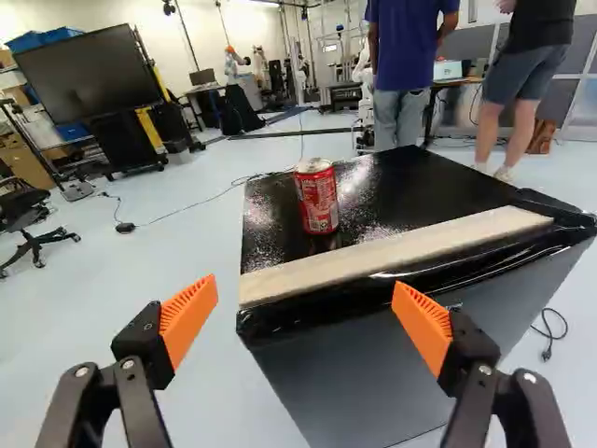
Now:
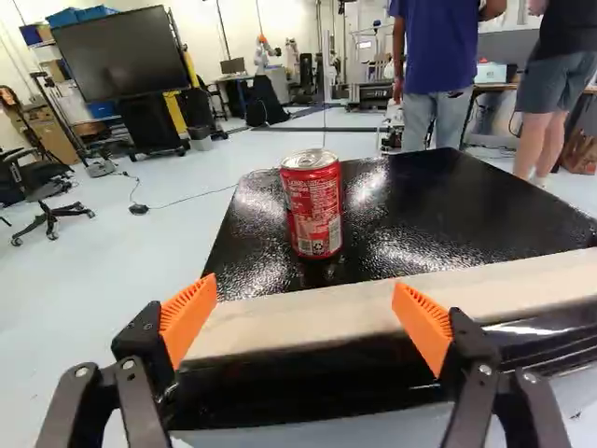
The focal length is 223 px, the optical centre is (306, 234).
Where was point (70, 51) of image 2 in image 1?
[35, 75]
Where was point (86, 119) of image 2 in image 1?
[56, 143]
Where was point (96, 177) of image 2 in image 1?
[75, 201]
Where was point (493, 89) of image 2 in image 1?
[451, 84]
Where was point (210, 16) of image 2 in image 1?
[175, 30]
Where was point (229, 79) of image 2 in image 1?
[200, 91]
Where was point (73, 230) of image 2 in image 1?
[60, 255]
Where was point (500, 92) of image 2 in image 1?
[458, 87]
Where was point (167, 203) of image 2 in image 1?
[154, 219]
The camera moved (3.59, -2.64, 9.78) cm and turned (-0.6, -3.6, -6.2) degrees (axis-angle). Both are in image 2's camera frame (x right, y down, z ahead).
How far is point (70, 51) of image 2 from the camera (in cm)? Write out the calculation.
Match in image 1: (35, 75)
Lens distortion: too large to triangulate
Depth ≈ 276.9 cm
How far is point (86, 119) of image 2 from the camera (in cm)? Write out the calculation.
Match in image 1: (56, 143)
Lens distortion: too large to triangulate
Depth ≈ 388.8 cm
